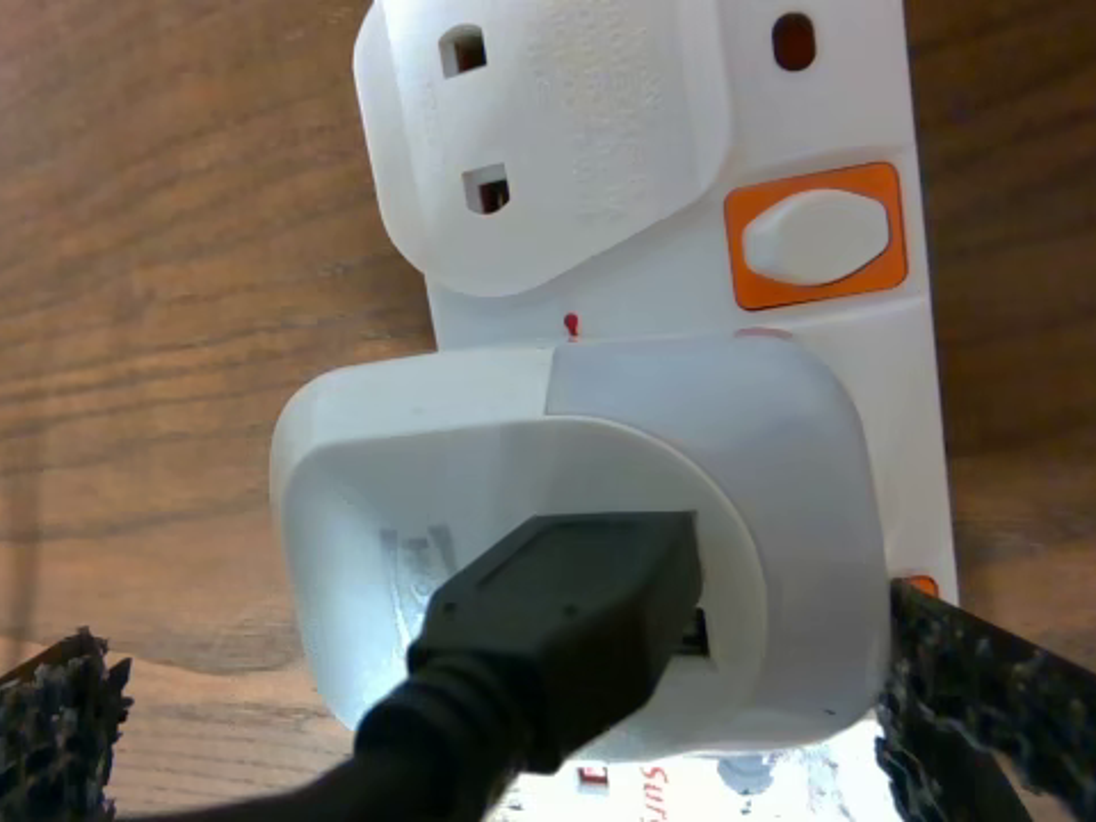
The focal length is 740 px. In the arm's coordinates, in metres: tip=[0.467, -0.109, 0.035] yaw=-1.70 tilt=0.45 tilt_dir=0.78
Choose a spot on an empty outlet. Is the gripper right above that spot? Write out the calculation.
Empty outlet: at (533, 124)
Where the gripper would land: (546, 558)
Error right in the picture ≈ 0.005 m
Error up in the picture ≈ 0.070 m
Picture right, in the arm's axes = (cos(yaw), sin(yaw)) = (cos(-1.70), sin(-1.70)) = (-0.129, -0.992)
Picture up, in the arm's axes = (-sin(yaw), cos(yaw)) = (0.992, -0.129)
Move = error right × picture right + error up × picture up = 0.005 × (-0.129, -0.992) + 0.070 × (0.992, -0.129) = (0.069, -0.014) m
Target = tip + move = (0.467, -0.109) + (0.069, -0.014) = (0.536, -0.123) m
Length of the move = √(0.069² + (-0.014)²) = 0.070 m
Lined up (within 0.02 m)? 0.070 ≥ 0.02, so no
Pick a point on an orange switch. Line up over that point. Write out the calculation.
Orange switch: at (818, 236)
Where the gripper would land: (546, 558)
Error right in the picture ≈ 0.040 m
Error up in the picture ≈ 0.056 m
Picture right, in the arm's axes = (cos(yaw), sin(yaw)) = (cos(-1.70), sin(-1.70)) = (-0.129, -0.992)
Picture up, in the arm's axes = (-sin(yaw), cos(yaw)) = (0.992, -0.129)
Move = error right × picture right + error up × picture up = 0.040 × (-0.129, -0.992) + 0.056 × (0.992, -0.129) = (0.050, -0.047) m
Target = tip + move = (0.467, -0.109) + (0.050, -0.047) = (0.517, -0.156) m
Length of the move = √(0.050² + (-0.047)²) = 0.069 m
Lined up to begin with (within 0.02 m)? 0.069 ≥ 0.02, so no
